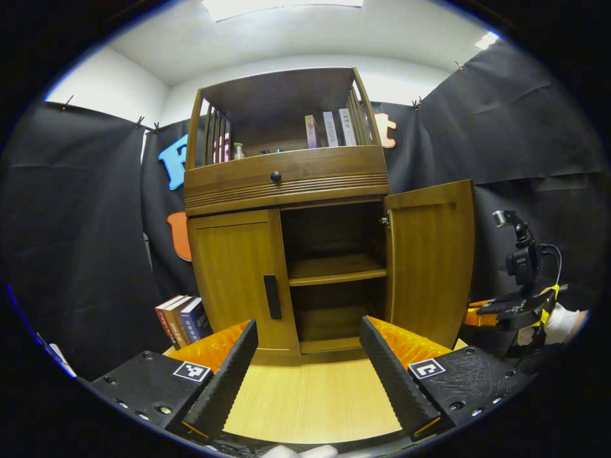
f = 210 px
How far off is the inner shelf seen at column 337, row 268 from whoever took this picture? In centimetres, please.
57.7

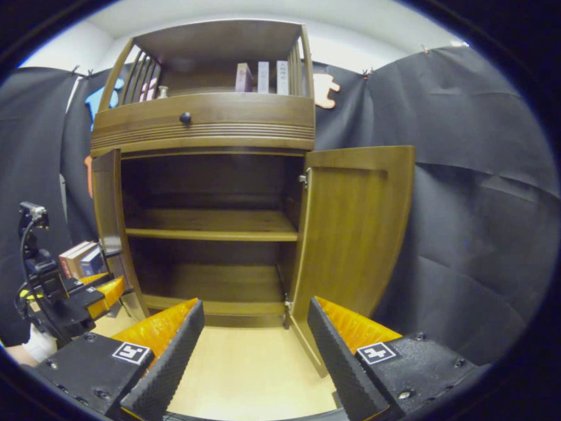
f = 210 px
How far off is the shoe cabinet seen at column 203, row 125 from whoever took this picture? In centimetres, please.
38.7

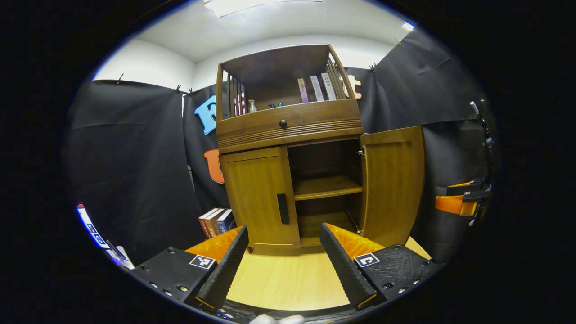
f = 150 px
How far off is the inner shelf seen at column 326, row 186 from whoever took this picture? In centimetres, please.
57.6

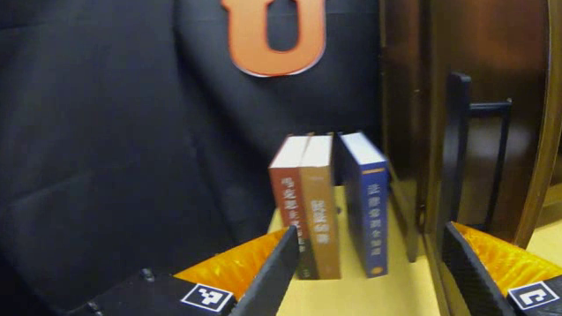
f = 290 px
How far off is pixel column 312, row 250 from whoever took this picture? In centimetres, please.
44.6

